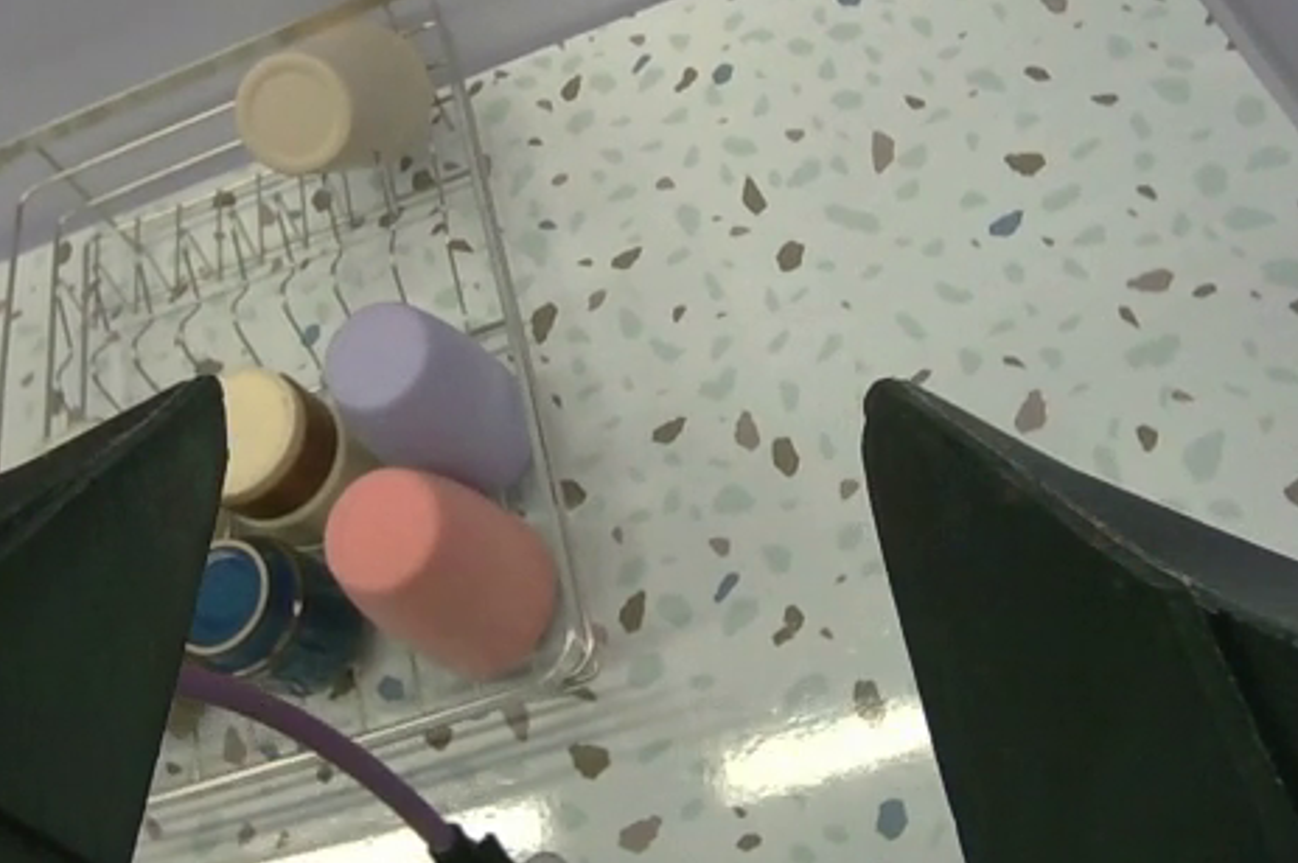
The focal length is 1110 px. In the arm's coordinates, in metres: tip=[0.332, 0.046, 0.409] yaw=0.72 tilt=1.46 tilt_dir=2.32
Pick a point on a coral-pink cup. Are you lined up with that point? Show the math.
Coral-pink cup: at (447, 567)
Spot straight below the gripper: (855, 803)
Error right in the image ≈ -0.134 m
Error up in the image ≈ 0.076 m
Image right, in the arm's axes = (cos(yaw), sin(yaw)) = (cos(0.72), sin(0.72)) = (0.752, 0.659)
Image up, in the arm's axes = (-sin(yaw), cos(yaw)) = (-0.659, 0.752)
Move = error right * image right + error up * image up = -0.134 * (0.752, 0.659) + 0.076 * (-0.659, 0.752) = (-0.151, -0.031) m
Target = tip + move = (0.332, 0.046) + (-0.151, -0.031) = (0.181, 0.015) m
Length of the move = sqrt((-0.151)^2 + (-0.031)^2) = 0.154 m
Lined up (within 0.02 m)? 0.154 >= 0.02, so no
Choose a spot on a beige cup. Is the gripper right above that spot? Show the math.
Beige cup: at (340, 102)
Spot straight below the gripper: (855, 803)
Error right in the image ≈ -0.182 m
Error up in the image ≈ 0.296 m
Image right, in the arm's axes = (cos(yaw), sin(yaw)) = (cos(0.72), sin(0.72)) = (0.752, 0.659)
Image up, in the arm's axes = (-sin(yaw), cos(yaw)) = (-0.659, 0.752)
Move = error right * image right + error up * image up = -0.182 * (0.752, 0.659) + 0.296 * (-0.659, 0.752) = (-0.332, 0.103) m
Target = tip + move = (0.332, 0.046) + (-0.332, 0.103) = (0.000, 0.149) m
Length of the move = sqrt((-0.332)^2 + 0.103^2) = 0.348 m
Lined up (within 0.02 m)? 0.348 >= 0.02, so no
